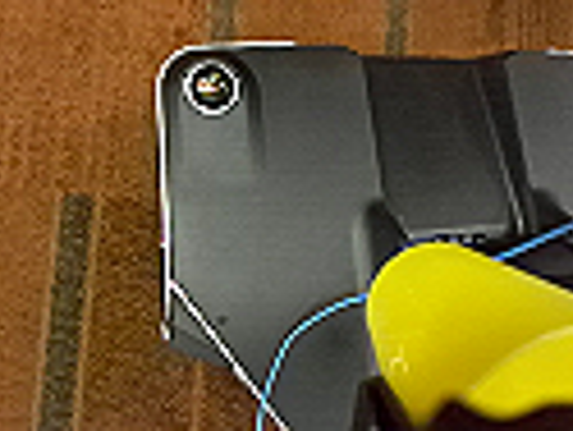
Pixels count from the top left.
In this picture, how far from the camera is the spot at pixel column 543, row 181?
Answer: 489 mm
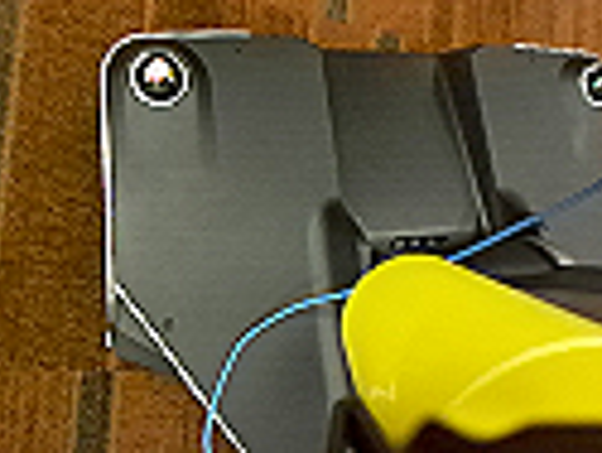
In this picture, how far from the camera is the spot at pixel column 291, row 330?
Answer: 378 mm
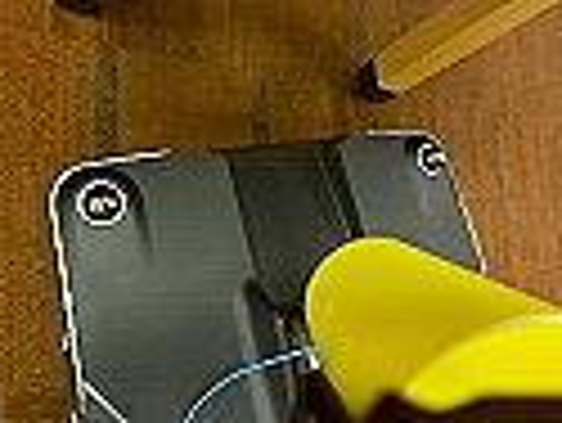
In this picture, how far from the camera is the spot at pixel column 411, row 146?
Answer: 705 mm
